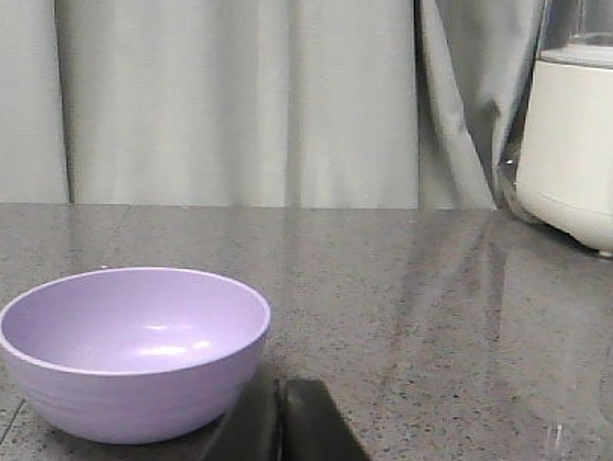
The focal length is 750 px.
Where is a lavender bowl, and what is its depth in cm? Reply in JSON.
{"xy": [135, 354], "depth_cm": 42.8}
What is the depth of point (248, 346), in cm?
35.0
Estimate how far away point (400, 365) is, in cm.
46.9
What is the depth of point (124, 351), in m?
0.428
